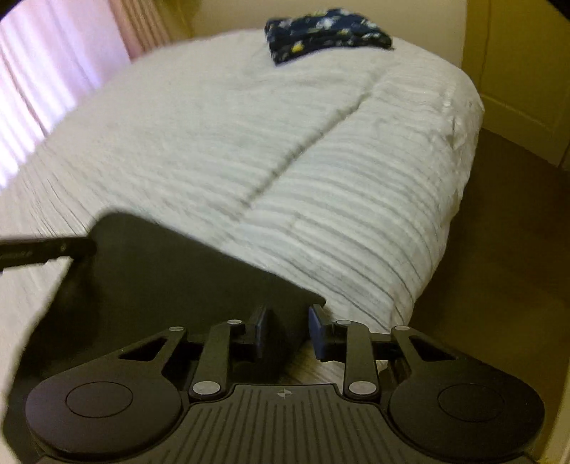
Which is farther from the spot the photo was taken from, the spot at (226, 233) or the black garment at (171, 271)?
spot at (226, 233)

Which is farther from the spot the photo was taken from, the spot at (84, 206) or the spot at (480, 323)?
spot at (480, 323)

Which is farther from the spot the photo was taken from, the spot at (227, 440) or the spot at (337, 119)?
spot at (337, 119)

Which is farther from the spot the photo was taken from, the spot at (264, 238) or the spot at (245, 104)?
spot at (245, 104)

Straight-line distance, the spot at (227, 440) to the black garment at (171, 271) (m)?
0.190

